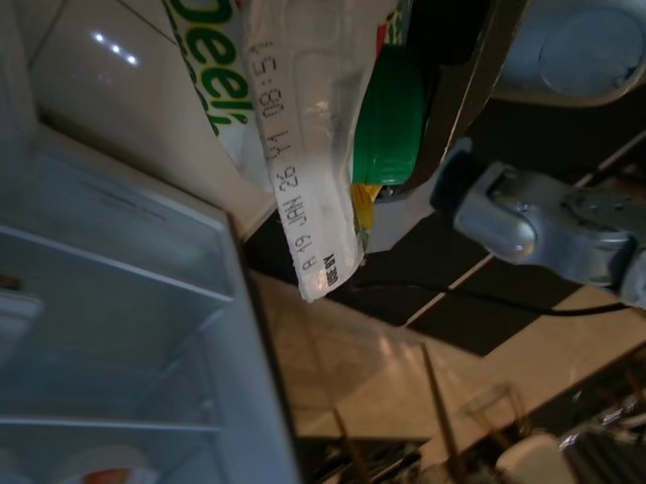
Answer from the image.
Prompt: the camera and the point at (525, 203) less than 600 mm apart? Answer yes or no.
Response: yes

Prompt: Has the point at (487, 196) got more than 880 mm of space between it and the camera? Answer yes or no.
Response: no

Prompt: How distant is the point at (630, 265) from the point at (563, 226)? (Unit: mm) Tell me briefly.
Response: Between the point at (563, 226) and the point at (630, 265), the distance is 50 mm.

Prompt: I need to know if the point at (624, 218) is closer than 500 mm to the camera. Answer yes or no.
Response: yes

